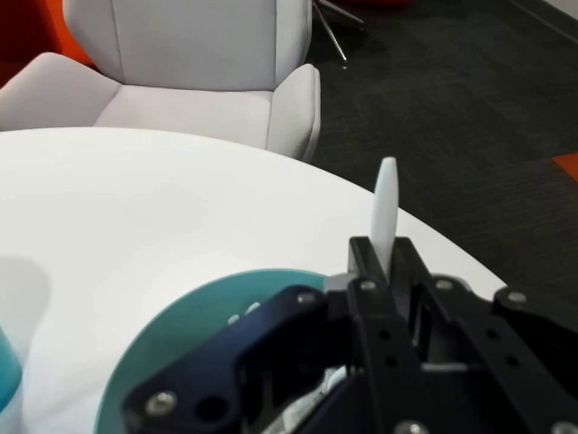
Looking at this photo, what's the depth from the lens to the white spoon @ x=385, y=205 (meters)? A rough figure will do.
Close to 0.17 m.
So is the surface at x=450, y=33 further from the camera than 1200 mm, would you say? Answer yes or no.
Yes
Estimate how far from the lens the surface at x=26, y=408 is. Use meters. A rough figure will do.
About 0.28 m from the camera.
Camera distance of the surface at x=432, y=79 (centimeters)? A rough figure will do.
Somewhere near 200 cm.
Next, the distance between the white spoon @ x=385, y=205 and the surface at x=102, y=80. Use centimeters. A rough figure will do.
104 cm or so.
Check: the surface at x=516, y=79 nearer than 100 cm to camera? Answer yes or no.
No
